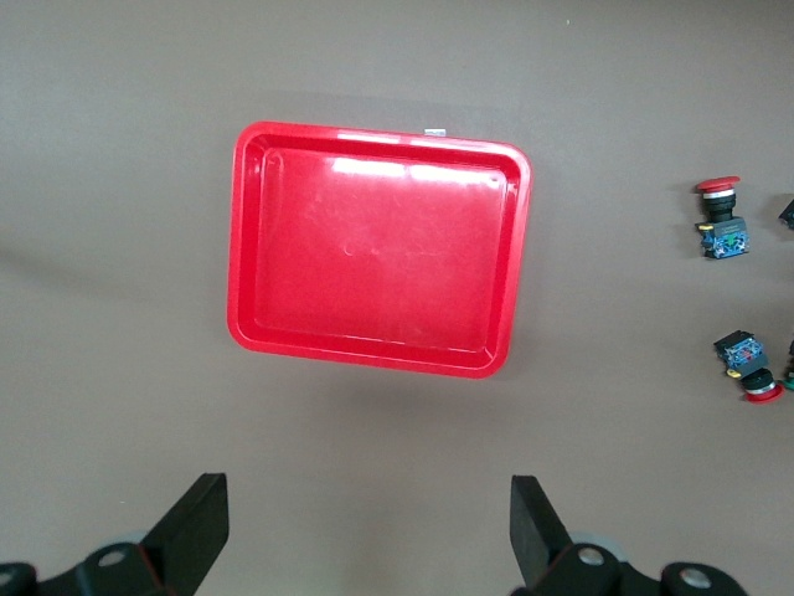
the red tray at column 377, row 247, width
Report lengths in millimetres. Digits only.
333
